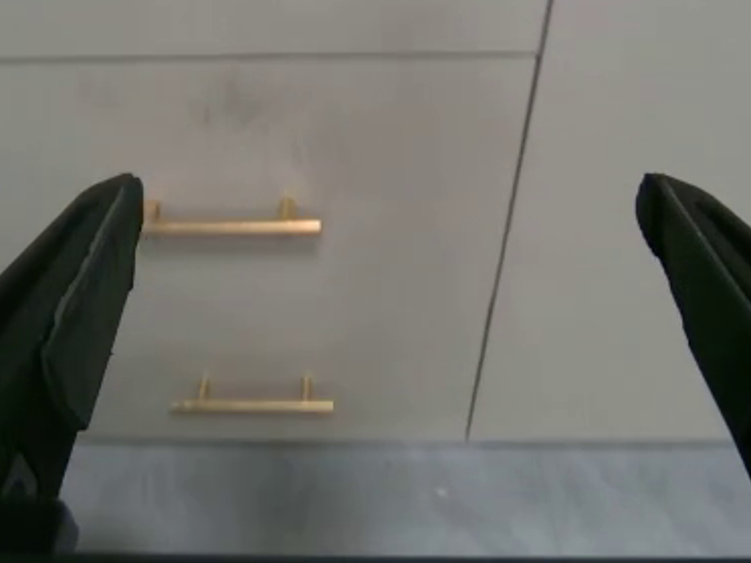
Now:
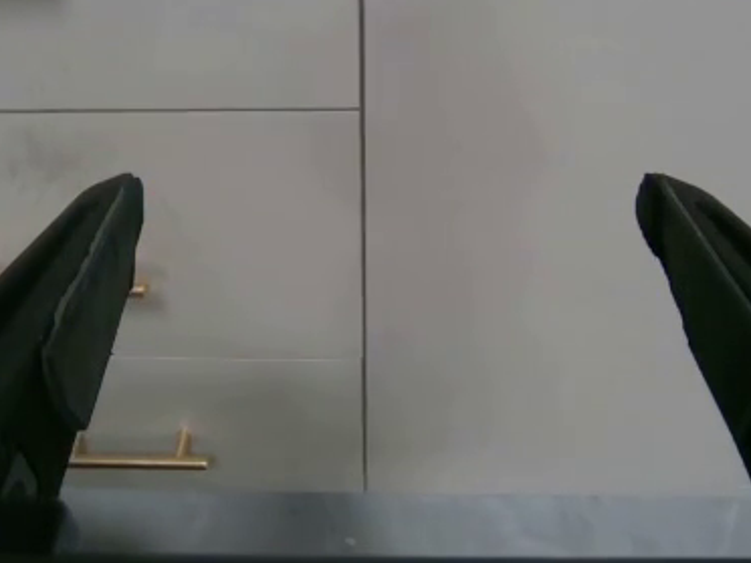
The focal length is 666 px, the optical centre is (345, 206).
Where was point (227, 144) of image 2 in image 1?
[409, 90]
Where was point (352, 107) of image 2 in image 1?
[532, 54]
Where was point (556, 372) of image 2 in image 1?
[662, 318]
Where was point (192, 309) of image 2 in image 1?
[338, 255]
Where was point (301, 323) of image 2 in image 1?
[436, 269]
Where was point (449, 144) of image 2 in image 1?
[610, 89]
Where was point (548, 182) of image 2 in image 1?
[692, 126]
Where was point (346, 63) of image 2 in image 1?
[534, 11]
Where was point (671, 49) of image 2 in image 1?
out of view
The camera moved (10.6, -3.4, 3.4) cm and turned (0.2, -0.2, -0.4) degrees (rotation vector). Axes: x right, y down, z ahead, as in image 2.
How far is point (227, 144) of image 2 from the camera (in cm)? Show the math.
Same point in image 1: (409, 90)
Lens distortion: small
Corrected for the turn = (409, 90) rotated by (-0.2, 0.2, 0.4) degrees = (412, 93)
Parallax in x = 412 - 227 = 185 px
Pixels from centre = 412 - 345 = 67 px
Depth = (focal length * move right - pixels from centre * move ahead) / parallax = (666 * 10.6 - 67 * 3.4) / 185 = (7059.6 - 227.8) / 185 = 6831.8 / 185 = 36.9 cm
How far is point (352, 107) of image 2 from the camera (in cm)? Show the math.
Same point in image 1: (532, 54)
Lens distortion: small
Corrected for the turn = (532, 54) rotated by (-0.2, 0.2, 0.4) degrees = (535, 58)
Parallax in x = 535 - 352 = 183 px
Pixels from centre = 535 - 345 = 190 px
Depth = (focal length * move right - pixels from centre * move ahead) / parallax = (666 * 10.6 - 190 * 3.4) / 183 = (7059.6 - 646) / 183 = 6413.6 / 183 = 35.0 cm
